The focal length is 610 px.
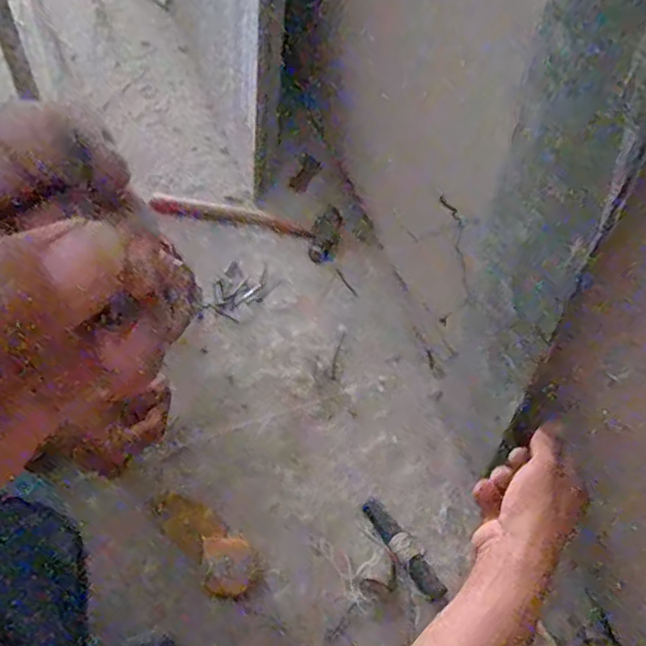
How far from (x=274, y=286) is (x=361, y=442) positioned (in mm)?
280

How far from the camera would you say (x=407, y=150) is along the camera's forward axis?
933 millimetres

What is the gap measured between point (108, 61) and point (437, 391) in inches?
38.38

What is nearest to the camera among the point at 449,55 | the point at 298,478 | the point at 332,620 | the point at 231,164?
the point at 332,620

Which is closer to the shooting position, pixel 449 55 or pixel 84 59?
pixel 449 55

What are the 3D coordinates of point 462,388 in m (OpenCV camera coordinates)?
(0.177, 0.087, 0.770)

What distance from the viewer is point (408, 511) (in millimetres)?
702

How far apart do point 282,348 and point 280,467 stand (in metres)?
0.172

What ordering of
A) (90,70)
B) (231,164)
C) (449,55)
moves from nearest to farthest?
(449,55), (231,164), (90,70)

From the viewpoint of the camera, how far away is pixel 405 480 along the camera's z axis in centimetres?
72.4

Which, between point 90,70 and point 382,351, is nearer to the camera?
point 382,351

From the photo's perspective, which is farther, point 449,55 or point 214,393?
point 449,55

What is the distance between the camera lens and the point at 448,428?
75.5 cm

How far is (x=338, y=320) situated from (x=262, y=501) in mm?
274

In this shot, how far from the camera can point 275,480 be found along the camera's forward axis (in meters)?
0.729

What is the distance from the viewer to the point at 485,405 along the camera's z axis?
2.487 feet

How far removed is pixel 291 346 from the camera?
0.836 m

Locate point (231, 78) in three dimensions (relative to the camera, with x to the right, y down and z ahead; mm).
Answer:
(-140, -364, 1015)

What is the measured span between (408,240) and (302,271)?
6.21 inches

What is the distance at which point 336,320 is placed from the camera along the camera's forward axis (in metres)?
0.854

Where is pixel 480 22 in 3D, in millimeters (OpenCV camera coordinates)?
(206, -382, 876)

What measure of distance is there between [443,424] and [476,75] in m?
0.477

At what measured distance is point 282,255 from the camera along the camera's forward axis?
94.0cm
